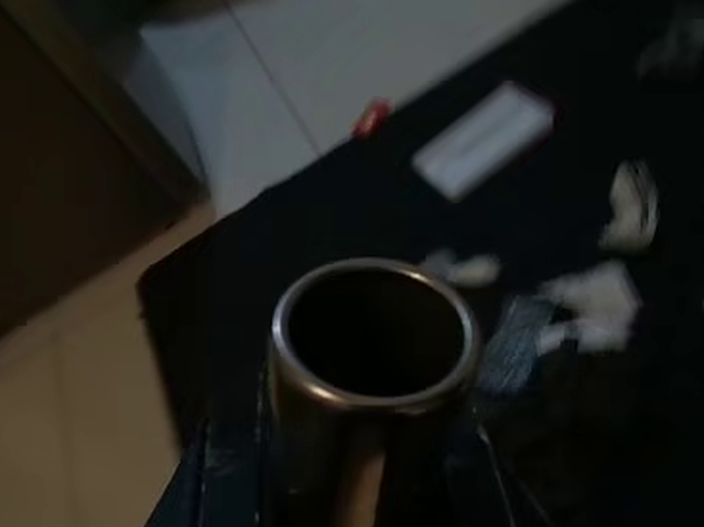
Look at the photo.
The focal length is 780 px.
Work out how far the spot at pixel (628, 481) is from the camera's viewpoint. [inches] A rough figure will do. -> 25
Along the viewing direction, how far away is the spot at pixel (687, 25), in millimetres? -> 880
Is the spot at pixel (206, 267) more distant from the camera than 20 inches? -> Yes
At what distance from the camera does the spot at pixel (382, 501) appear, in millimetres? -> 73
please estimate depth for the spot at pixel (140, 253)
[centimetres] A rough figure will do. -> 106
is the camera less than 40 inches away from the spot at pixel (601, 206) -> Yes
